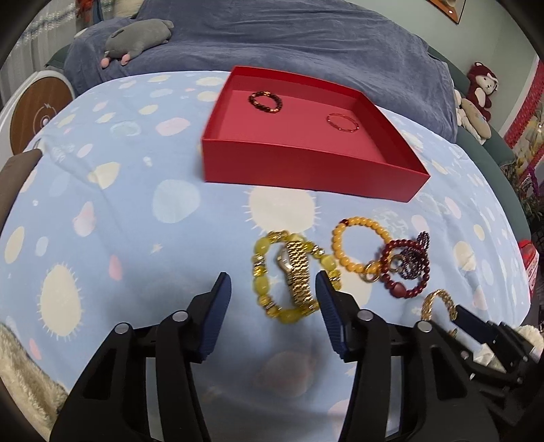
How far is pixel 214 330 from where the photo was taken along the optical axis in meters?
0.081

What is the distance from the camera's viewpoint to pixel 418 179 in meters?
0.189

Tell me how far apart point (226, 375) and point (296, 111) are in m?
0.344

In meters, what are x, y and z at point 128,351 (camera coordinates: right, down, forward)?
(-0.051, 0.047, 0.051)

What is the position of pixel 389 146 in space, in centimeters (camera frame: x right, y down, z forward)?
(17.1, -10.9, 25.7)

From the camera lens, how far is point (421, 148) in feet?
1.140

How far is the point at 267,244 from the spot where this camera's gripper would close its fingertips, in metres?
0.033

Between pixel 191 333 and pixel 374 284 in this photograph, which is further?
pixel 374 284

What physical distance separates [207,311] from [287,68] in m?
0.917

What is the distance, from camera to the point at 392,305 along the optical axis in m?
0.148

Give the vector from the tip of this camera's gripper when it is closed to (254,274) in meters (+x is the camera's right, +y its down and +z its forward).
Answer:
(-0.013, 0.004, 0.016)

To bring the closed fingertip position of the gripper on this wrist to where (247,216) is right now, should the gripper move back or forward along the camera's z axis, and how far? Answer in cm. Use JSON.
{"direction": "forward", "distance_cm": 4.4}

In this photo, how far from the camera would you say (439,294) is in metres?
0.135

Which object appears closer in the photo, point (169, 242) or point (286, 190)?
point (169, 242)

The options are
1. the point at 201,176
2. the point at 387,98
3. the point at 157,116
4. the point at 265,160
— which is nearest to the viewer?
the point at 265,160

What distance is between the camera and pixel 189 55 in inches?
25.08

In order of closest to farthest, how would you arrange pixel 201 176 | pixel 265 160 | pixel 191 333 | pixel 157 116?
pixel 191 333 < pixel 265 160 < pixel 201 176 < pixel 157 116

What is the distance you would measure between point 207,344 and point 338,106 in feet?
1.368

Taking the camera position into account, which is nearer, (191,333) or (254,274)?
(191,333)

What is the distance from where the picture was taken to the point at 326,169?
0.588 feet

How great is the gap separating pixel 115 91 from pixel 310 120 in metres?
0.428

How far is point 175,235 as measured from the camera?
0.153 m

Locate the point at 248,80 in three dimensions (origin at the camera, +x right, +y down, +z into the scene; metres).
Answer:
(-0.041, -0.244, 0.303)

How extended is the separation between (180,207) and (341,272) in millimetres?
145

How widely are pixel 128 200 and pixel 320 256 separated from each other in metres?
0.178

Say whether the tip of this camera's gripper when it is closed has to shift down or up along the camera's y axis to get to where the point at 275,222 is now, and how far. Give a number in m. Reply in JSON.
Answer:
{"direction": "up", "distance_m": 0.033}

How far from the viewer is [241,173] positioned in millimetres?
181
